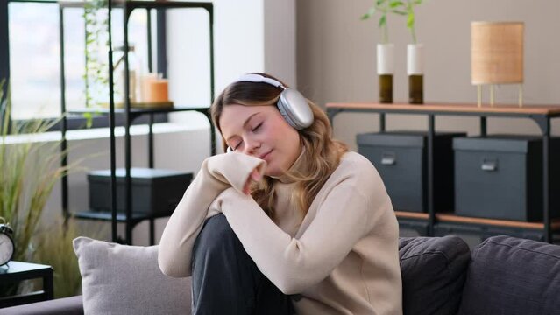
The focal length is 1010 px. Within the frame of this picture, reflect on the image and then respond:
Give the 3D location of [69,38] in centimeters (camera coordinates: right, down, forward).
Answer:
(-109, -62, 523)

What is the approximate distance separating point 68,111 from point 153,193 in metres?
0.58

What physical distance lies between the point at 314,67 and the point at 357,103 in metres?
0.93

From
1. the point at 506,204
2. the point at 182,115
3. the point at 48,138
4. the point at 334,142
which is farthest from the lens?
the point at 182,115

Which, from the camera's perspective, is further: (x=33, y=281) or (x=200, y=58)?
(x=200, y=58)

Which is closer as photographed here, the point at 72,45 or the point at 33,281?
the point at 33,281

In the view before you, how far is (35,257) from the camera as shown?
14.2 ft

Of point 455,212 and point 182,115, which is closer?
point 455,212

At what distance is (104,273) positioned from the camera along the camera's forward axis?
8.96 feet

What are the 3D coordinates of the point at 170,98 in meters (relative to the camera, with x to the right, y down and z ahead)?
(-0.63, -0.34, 5.80)

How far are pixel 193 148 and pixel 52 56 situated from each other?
889 millimetres

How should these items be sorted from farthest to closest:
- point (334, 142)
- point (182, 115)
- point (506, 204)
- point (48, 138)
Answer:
point (182, 115), point (48, 138), point (506, 204), point (334, 142)

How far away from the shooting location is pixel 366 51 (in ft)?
17.3

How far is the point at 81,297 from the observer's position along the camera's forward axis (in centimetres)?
285

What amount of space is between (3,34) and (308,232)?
10.2 ft

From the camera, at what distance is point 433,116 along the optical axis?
4.31 meters

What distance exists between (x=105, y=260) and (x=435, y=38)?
2709 mm

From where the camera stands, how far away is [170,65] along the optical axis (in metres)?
5.77

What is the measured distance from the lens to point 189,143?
17.9 feet

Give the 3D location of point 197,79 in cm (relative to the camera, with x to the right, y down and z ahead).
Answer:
(-46, -44, 565)

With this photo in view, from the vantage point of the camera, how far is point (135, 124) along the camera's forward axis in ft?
18.2

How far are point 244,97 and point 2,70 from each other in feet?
9.29

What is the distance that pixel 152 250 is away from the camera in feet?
9.08
